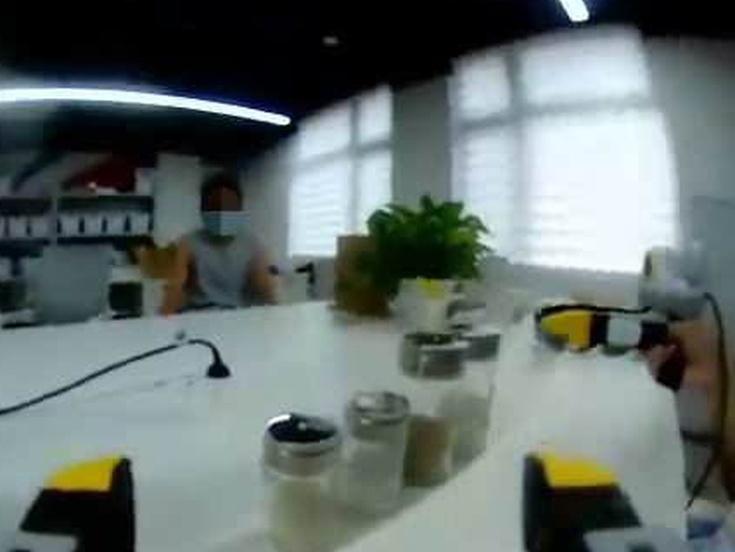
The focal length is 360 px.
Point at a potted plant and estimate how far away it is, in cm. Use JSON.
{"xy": [426, 250], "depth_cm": 96.1}
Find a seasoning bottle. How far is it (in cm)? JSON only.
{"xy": [298, 443], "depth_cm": 18.1}
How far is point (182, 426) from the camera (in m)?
0.357
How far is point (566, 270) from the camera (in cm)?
197.0
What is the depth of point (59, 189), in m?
3.688
